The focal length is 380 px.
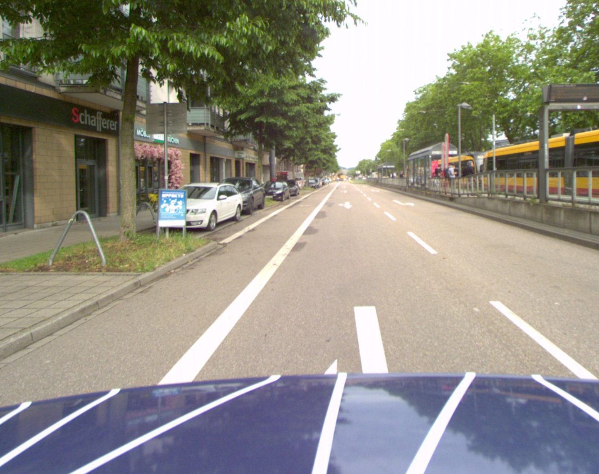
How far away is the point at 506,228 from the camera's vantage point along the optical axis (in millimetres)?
10571

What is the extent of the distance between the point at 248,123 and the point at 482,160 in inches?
856

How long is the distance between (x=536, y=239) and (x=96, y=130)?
1448 cm

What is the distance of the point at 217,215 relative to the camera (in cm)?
1254

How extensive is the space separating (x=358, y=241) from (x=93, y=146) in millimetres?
11937

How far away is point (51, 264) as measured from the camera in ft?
24.2

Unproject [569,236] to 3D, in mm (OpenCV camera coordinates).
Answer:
(6234, 14, 8118)

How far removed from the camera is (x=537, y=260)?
689 cm

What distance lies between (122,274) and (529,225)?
10.0 metres

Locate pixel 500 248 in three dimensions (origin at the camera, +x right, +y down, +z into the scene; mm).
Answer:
(4560, 252, 8149)

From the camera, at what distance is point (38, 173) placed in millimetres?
11953

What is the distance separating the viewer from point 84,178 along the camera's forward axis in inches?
634

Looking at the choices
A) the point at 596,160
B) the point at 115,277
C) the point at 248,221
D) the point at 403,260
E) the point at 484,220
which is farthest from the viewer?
the point at 596,160

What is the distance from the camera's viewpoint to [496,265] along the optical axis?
6.68 meters

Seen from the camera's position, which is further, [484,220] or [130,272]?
[484,220]

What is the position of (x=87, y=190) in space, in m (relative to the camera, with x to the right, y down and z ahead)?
(-8.28, -1.93, 16.09)

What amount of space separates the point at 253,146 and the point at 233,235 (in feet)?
72.2

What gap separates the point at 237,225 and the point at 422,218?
7.01 meters

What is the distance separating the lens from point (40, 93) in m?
11.7

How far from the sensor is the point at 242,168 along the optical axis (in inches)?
1321

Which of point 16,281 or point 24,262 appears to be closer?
point 16,281

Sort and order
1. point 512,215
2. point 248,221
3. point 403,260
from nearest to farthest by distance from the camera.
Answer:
point 403,260 < point 512,215 < point 248,221
